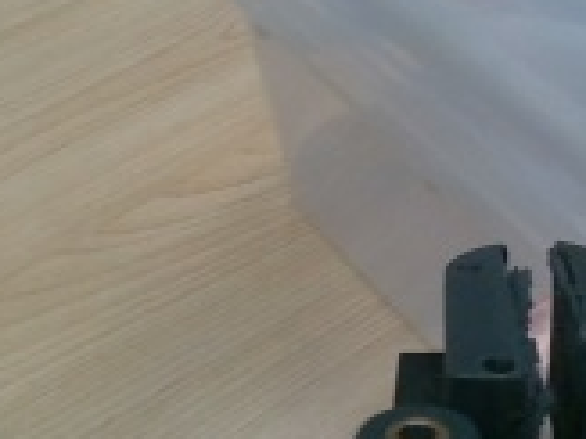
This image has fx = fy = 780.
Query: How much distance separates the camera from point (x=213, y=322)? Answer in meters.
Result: 0.242 meters
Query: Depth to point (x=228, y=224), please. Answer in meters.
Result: 0.262 meters
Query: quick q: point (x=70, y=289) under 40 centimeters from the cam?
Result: yes
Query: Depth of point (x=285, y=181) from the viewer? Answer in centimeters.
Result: 26.9 centimeters
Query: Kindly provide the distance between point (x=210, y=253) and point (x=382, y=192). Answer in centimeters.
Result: 6.9 centimeters
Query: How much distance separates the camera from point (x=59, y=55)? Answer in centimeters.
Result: 31.3 centimeters
